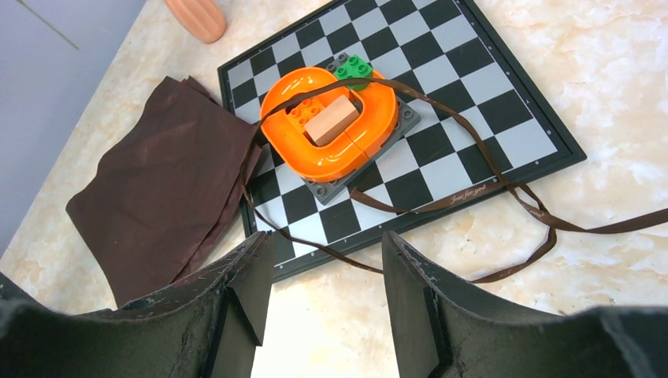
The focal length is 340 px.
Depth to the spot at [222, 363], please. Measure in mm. About 81 mm
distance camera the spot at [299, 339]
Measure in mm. About 328 mm
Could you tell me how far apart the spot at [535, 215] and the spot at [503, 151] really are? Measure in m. About 0.060 m
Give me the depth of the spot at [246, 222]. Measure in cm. About 37.0 cm
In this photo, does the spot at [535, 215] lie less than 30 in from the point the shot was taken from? Yes
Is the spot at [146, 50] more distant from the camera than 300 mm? Yes
